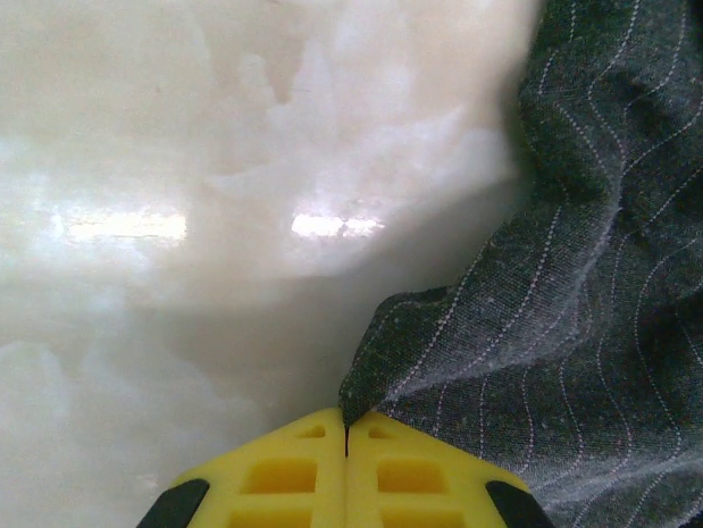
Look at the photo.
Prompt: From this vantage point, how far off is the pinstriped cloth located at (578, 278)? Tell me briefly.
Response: Around 3.9 in.

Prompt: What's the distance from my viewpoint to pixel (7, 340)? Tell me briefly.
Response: Somewhere near 3.6 in.

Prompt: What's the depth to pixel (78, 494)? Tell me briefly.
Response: Pixel (78, 494) sits about 4.0 in away.

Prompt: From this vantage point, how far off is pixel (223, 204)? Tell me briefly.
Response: It's 3.8 in away.

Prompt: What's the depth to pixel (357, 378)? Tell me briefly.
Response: That's 3.7 in.

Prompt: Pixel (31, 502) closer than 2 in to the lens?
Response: No

